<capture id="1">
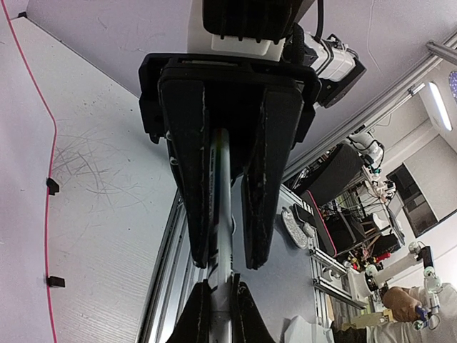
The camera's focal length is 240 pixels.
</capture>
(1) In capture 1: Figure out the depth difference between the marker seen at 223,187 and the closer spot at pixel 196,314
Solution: 4.1 centimetres
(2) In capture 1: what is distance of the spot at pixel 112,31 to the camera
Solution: 55.9 centimetres
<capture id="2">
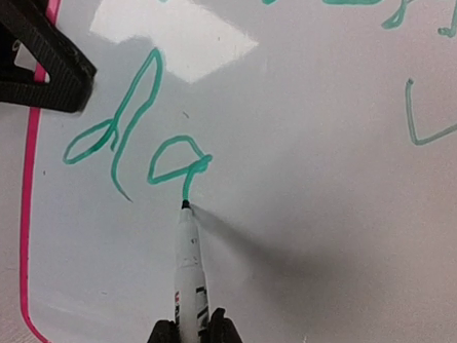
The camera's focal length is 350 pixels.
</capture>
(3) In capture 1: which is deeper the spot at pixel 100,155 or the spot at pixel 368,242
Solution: the spot at pixel 368,242
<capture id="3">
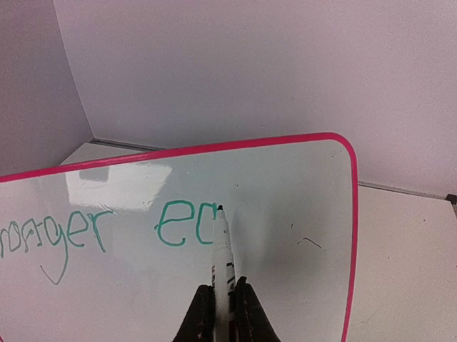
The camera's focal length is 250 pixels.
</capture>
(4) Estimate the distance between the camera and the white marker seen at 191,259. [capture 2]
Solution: 10.8 centimetres
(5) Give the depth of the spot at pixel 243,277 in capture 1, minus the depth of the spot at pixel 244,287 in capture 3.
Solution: 43.9 centimetres
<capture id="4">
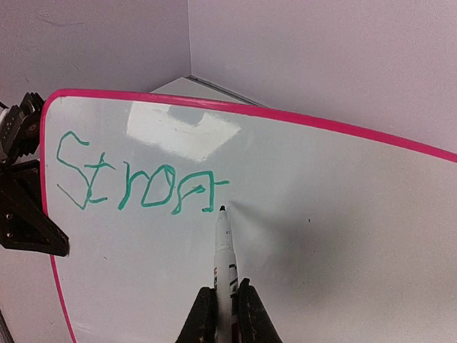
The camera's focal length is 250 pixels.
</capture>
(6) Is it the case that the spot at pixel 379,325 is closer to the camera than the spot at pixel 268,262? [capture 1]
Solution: no
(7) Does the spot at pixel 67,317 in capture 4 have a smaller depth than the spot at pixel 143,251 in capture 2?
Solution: no
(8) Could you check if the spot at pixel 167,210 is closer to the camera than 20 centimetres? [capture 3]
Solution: yes
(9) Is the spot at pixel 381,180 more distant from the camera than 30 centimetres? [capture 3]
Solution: yes
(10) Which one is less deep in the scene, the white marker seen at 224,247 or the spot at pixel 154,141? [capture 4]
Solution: the white marker seen at 224,247
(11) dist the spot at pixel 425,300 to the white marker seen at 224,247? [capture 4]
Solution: 17.0 centimetres
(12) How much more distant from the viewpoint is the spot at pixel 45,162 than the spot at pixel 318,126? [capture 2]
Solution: 2.4 centimetres
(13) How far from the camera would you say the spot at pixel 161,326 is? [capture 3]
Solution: 17.4 centimetres
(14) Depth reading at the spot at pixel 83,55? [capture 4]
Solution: 48.5 centimetres
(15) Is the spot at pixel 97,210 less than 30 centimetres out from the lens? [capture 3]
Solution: yes
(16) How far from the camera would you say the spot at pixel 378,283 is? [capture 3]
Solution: 31.9 centimetres
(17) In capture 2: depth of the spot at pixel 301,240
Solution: 12.6 centimetres
